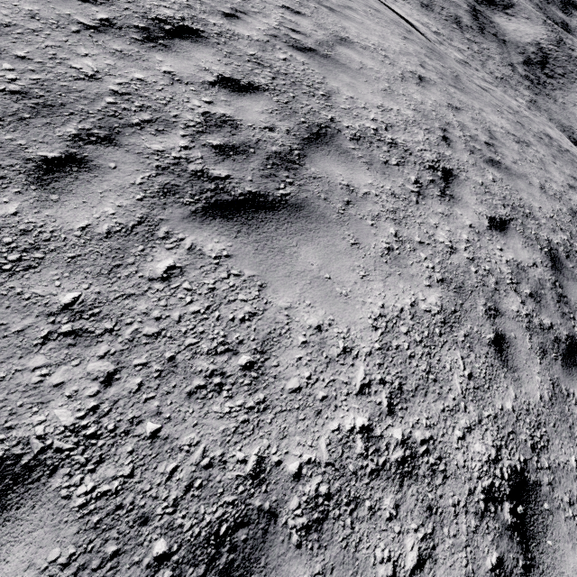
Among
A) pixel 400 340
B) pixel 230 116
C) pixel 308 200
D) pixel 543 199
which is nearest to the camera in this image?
pixel 400 340

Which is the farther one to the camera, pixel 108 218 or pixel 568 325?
pixel 568 325

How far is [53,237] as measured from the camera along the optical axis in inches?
71.6

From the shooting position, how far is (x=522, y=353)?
2.98 meters

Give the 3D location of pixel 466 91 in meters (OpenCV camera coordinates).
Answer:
(5.44, -6.02, 8.81)

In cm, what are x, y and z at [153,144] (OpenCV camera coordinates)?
(-117, -125, 251)

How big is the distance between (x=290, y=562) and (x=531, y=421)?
2.40 metres

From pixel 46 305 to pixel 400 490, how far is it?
2.40 m

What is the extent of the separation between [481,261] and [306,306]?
2.64 meters

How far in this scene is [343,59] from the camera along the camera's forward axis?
5.36 meters

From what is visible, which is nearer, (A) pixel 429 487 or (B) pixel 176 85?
(A) pixel 429 487

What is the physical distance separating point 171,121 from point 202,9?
280 cm

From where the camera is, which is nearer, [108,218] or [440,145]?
[108,218]

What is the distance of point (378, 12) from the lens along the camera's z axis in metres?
10.4

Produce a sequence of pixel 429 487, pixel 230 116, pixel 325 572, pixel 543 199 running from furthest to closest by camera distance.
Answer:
1. pixel 543 199
2. pixel 230 116
3. pixel 429 487
4. pixel 325 572

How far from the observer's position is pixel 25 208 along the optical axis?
6.04ft

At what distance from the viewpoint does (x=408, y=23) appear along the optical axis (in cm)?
1911

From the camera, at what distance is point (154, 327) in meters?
1.78

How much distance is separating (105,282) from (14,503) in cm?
111

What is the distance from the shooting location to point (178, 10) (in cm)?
383

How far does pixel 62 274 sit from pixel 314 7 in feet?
27.7

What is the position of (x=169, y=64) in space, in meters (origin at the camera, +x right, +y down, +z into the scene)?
(-1.30, -2.46, 3.16)

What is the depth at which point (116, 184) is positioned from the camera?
2.18 meters
